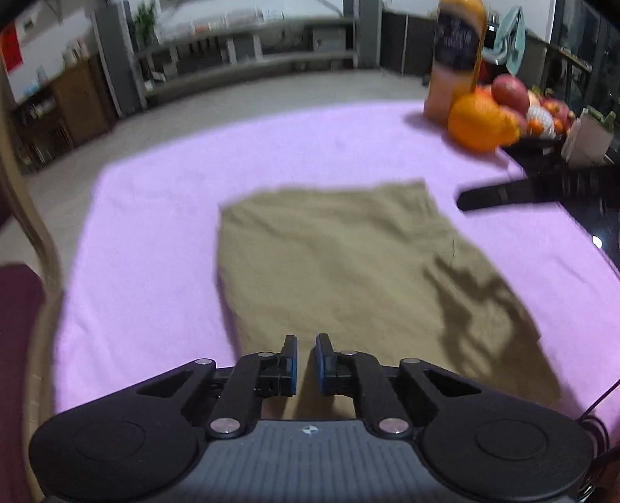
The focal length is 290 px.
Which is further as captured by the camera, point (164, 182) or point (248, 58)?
point (248, 58)

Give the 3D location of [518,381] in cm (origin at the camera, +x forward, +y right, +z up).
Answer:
(15.3, 14.4, -7.5)

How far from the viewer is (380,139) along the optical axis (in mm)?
397

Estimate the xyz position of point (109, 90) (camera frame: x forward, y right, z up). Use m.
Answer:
(1.391, -1.487, 1.343)

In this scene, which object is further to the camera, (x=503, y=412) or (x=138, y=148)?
(x=138, y=148)

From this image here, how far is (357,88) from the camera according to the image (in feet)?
5.404

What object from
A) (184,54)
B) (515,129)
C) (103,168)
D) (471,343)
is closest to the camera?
(471,343)

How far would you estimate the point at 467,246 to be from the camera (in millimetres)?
213

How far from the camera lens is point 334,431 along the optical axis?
0.061 meters

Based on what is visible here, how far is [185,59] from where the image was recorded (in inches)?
60.43

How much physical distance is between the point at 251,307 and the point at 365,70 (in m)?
2.548

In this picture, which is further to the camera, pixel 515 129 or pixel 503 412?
pixel 515 129

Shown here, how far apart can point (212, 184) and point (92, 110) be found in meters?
1.993

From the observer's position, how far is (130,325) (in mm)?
216

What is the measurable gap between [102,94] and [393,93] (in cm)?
204.1

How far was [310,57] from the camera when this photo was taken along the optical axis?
173.1 cm

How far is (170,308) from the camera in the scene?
229 millimetres

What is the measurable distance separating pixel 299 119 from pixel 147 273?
35.2 centimetres

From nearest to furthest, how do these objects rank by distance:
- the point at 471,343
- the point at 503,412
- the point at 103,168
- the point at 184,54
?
the point at 503,412 → the point at 471,343 → the point at 103,168 → the point at 184,54

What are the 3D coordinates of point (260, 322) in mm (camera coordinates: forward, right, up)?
(174, -32, -30)

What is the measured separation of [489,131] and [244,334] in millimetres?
438

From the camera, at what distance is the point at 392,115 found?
461 mm

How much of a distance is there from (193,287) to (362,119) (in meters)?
0.393
